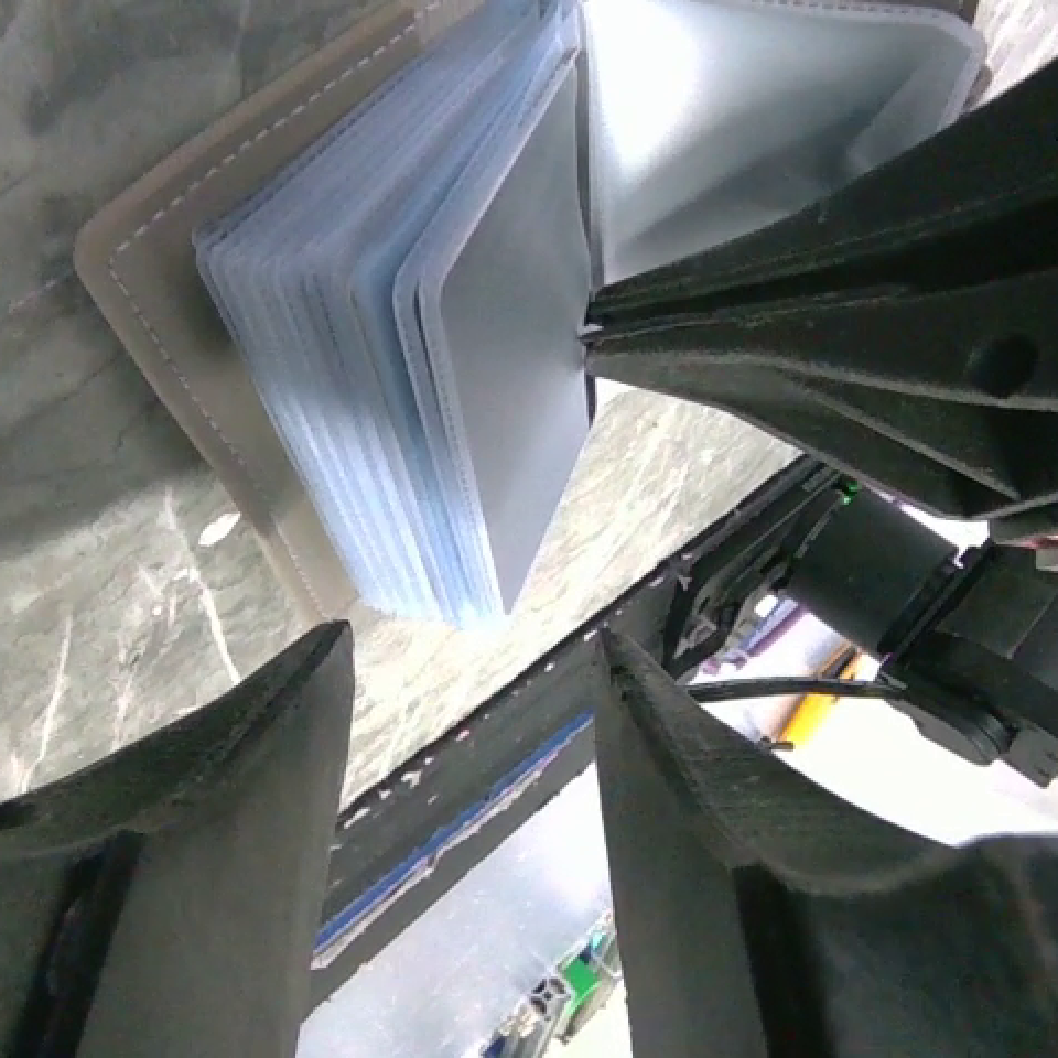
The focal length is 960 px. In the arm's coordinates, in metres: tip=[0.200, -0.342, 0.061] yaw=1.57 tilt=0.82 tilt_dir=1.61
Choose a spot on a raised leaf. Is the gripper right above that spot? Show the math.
Raised leaf: pixel (519, 329)
Spot straight below the gripper: (337, 536)
Error right in the image ≈ 0.030 m
Error up in the image ≈ 0.035 m
Image right, in the arm's axes = (cos(yaw), sin(yaw)) = (cos(1.57), sin(1.57)) = (0.001, 1.000)
Image up, in the arm's axes = (-sin(yaw), cos(yaw)) = (-1.000, 0.001)
Move = error right × image right + error up × image up = 0.030 × (0.001, 1.000) + 0.035 × (-1.000, 0.001) = (-0.035, 0.030) m
Goal = tip + move = (0.200, -0.342) + (-0.035, 0.030) = (0.165, -0.312) m
Length of the move = √((-0.035)² + 0.030²) = 0.046 m
Lined up (within 0.02 m)? 0.046 ≥ 0.02, so no
